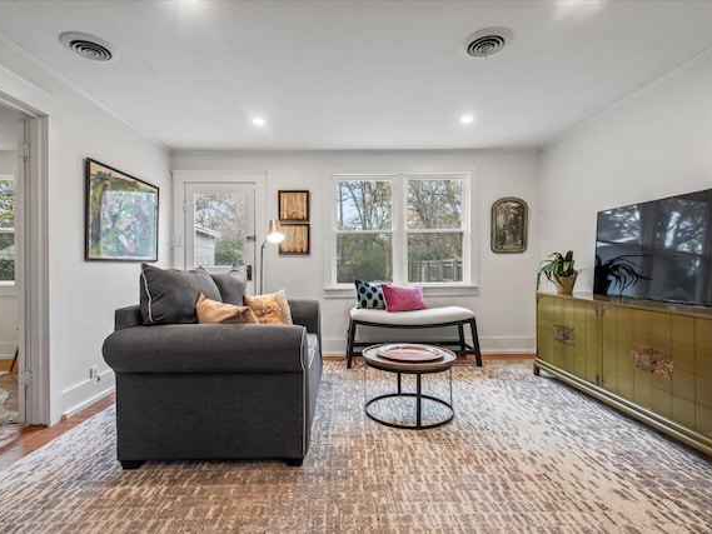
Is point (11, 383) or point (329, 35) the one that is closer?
point (329, 35)

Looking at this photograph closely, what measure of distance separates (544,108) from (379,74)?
1.59 meters

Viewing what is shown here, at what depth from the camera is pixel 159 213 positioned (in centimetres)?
387

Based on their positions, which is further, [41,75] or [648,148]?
[648,148]

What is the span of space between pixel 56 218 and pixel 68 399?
126 cm

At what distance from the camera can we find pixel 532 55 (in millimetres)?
2375

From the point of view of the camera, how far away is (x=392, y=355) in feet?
7.75

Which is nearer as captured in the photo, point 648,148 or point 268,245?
point 648,148

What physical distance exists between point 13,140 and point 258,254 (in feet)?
9.07

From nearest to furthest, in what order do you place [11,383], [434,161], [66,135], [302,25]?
[302,25] → [66,135] → [11,383] → [434,161]

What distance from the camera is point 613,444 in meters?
2.19

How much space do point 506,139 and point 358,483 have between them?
3.61 m

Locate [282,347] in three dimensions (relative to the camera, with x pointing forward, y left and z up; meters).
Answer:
(1.77, 0.36, -0.39)

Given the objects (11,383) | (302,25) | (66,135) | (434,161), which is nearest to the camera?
(302,25)

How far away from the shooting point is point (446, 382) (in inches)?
129

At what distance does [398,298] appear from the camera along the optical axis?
3980 mm

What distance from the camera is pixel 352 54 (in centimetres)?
230

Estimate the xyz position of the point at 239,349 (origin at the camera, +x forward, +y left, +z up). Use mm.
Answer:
(1758, 562, -397)

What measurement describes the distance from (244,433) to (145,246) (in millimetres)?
2494

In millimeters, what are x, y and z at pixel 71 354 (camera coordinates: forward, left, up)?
(2569, 2034, -626)

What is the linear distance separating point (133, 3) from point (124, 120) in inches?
66.9

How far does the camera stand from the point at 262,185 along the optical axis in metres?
4.22

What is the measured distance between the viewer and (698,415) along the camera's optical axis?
1983mm
